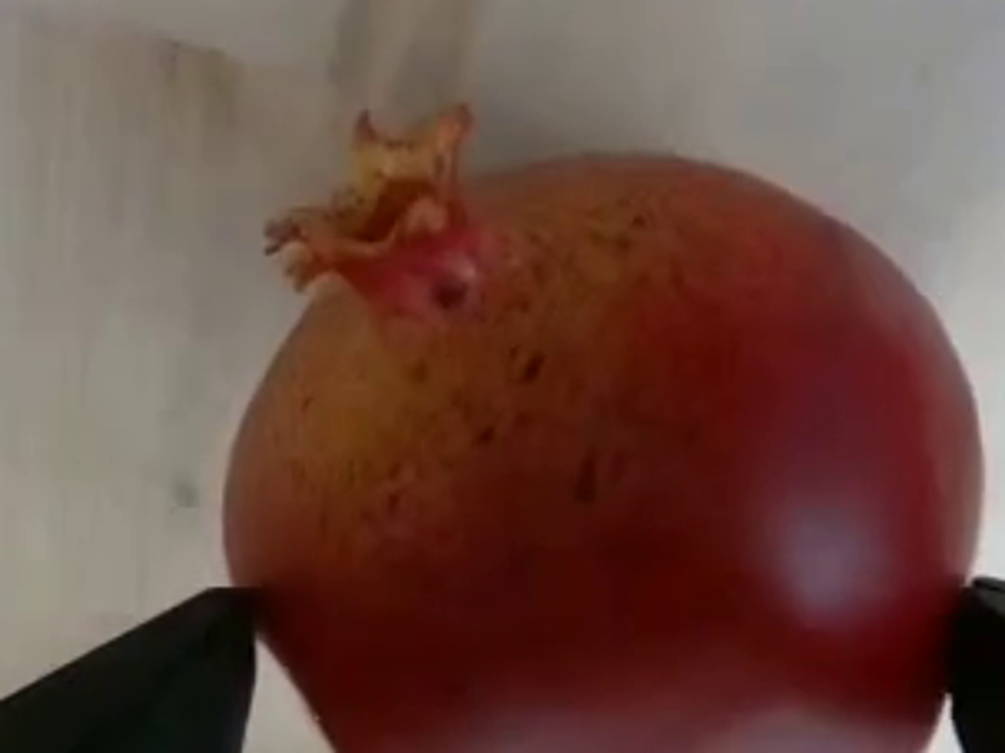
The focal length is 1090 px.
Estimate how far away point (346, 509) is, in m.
0.098
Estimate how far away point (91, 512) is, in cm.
16.7
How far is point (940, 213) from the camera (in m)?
0.153
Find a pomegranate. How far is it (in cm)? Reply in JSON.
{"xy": [605, 519], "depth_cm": 9.0}
